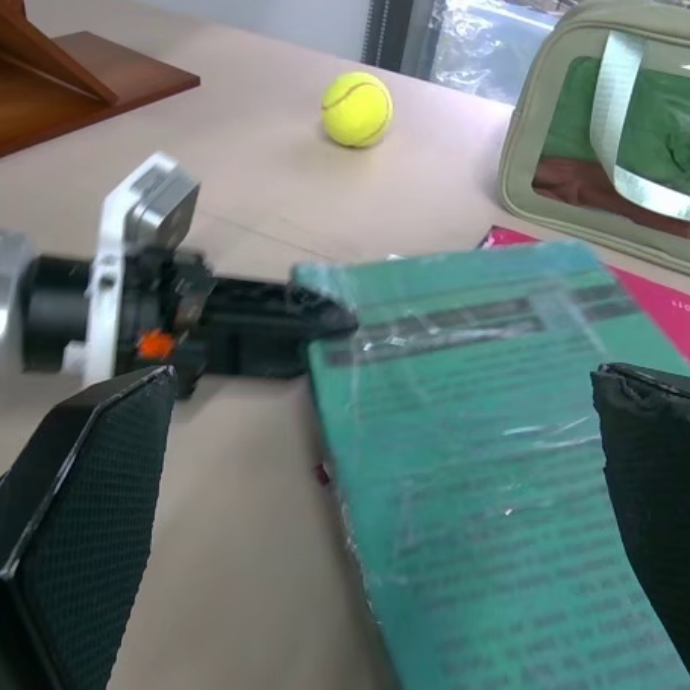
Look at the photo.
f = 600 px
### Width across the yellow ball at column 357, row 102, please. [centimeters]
I'd put it at 5.7 cm.

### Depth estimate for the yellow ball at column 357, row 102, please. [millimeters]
I'd say 486 mm.

